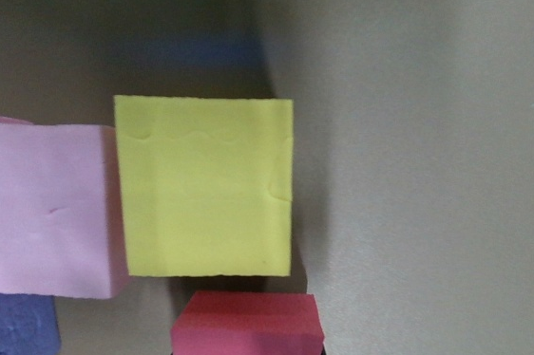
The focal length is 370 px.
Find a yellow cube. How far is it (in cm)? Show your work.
Pixel: (207, 195)
Endpoints: (204, 99), (204, 275)
Span in the image = 275 − 99 = 176 px
Physical span ≈ 6.2 cm
Distance = focal length × physical span ÷ span in the image = 370 × 6.2 ÷ 176 = 13.0 cm
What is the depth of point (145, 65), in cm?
17.6
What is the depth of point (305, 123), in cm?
18.2
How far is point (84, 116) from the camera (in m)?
0.180
